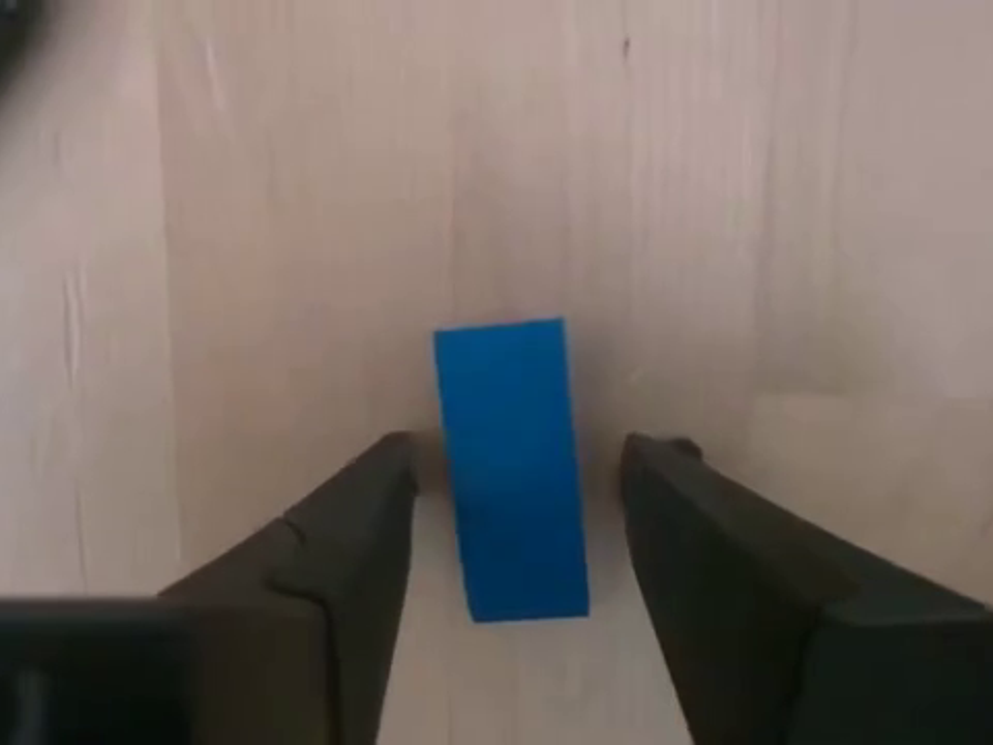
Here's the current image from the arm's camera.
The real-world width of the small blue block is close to 0.7 inches.
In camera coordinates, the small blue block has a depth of 3.5 inches.
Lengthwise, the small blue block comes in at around 1.6 inches.
